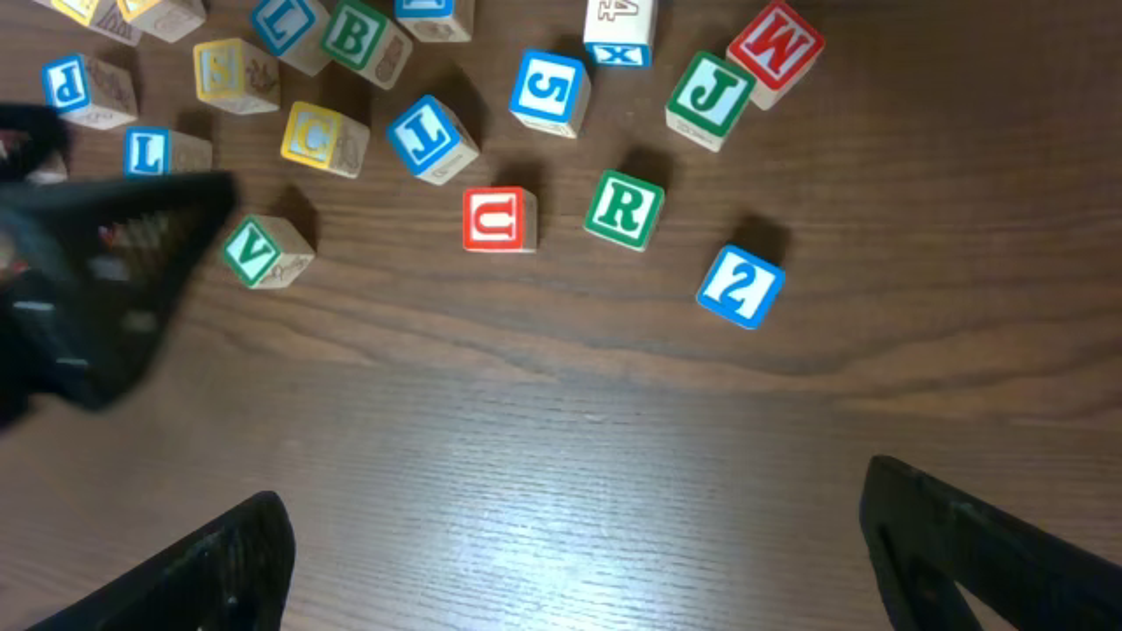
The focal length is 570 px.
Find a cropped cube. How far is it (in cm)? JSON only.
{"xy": [551, 95], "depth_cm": 26.6}
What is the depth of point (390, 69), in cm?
30.3
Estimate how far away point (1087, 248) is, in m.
0.252
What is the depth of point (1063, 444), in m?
0.258
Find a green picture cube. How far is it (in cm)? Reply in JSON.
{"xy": [624, 209], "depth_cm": 26.2}
